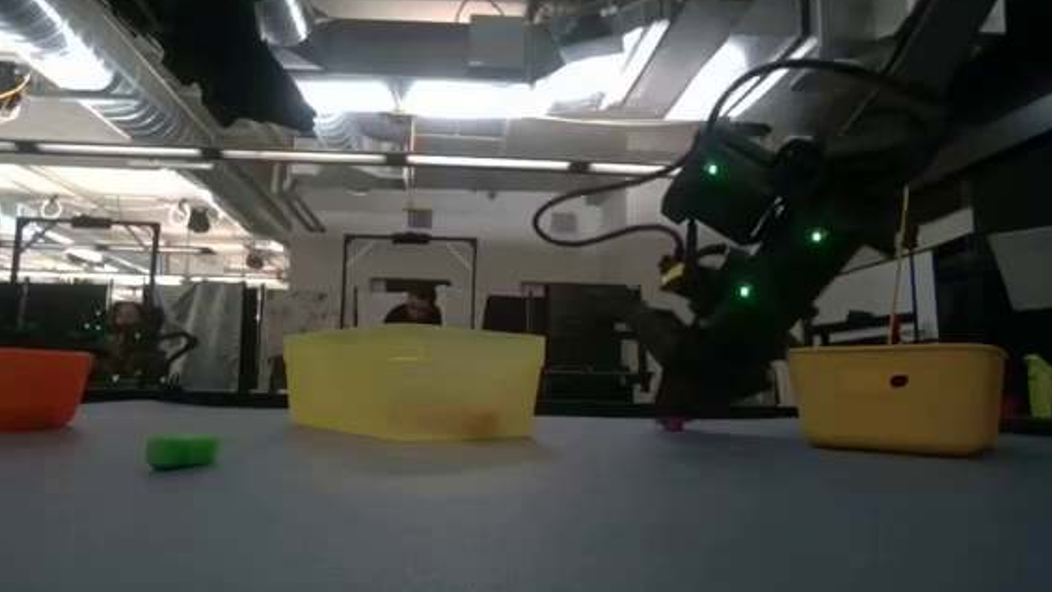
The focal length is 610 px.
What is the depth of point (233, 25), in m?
0.37
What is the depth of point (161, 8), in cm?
37.4
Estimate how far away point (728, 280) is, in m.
0.47
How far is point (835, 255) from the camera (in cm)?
41.1
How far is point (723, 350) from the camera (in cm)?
46.6
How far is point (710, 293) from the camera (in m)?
0.47
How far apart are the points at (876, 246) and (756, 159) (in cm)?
10.0
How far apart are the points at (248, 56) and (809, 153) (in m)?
0.37
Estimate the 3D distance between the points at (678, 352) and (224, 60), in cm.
35.2
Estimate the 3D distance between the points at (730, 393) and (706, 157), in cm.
19.6
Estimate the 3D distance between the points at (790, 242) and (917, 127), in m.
0.10
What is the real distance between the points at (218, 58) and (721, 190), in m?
0.35
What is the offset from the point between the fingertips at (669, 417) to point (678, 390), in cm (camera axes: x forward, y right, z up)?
-4.2, -0.7, 2.9
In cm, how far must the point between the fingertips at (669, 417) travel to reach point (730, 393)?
5.5
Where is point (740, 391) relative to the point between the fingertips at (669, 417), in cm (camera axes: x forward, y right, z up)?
-3.3, 4.7, 2.6
